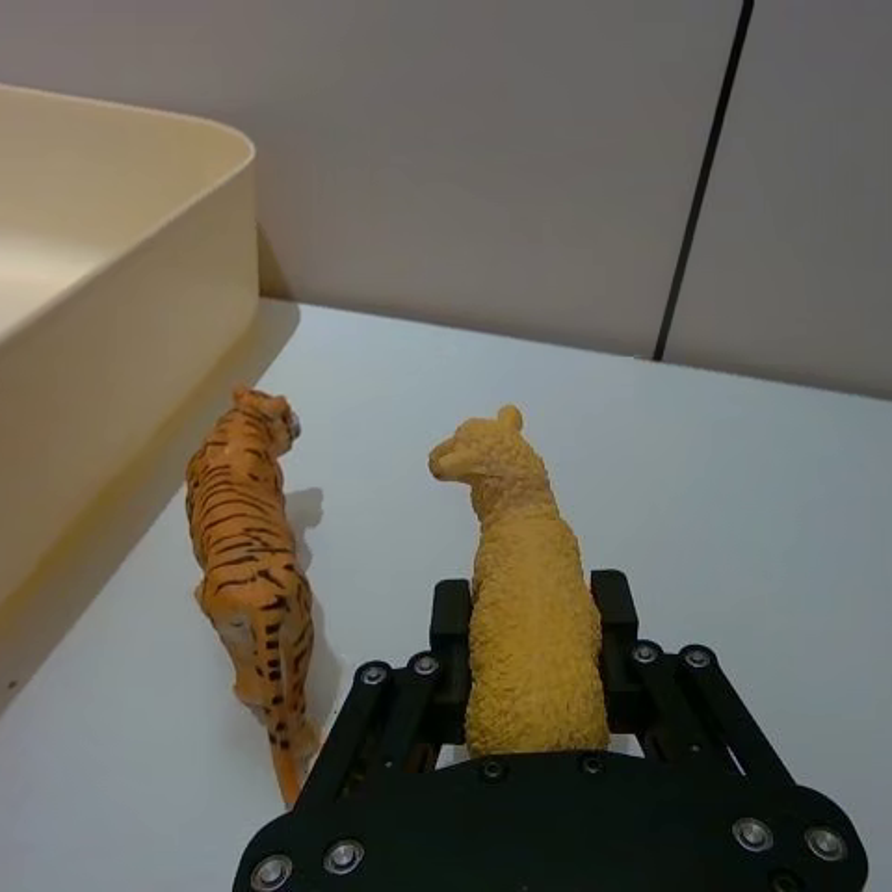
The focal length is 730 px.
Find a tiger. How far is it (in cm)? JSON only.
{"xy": [255, 556], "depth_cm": 16.9}
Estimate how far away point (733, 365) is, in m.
0.37
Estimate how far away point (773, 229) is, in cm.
33.2
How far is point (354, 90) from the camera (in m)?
0.31
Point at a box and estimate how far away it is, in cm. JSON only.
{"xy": [88, 242], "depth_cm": 35.0}
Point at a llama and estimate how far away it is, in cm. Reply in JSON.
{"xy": [523, 614], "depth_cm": 15.3}
